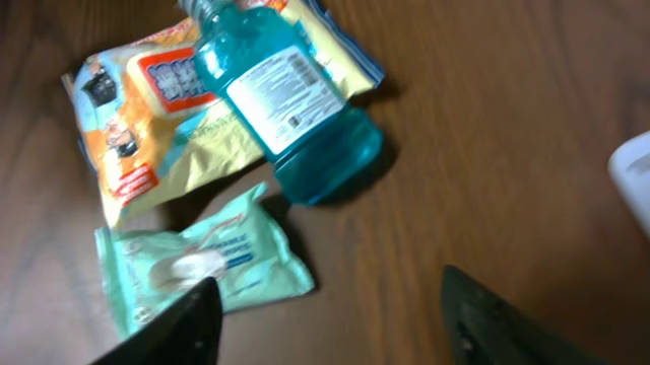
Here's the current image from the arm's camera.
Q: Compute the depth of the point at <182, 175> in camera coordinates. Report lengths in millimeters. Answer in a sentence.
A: That's 221 millimetres.
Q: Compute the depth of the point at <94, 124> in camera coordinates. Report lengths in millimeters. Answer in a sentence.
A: That's 209 millimetres.
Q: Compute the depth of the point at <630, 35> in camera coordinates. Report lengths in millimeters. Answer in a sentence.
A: That's 266 millimetres.
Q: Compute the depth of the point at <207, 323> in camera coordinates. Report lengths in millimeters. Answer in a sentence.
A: That's 85 millimetres.
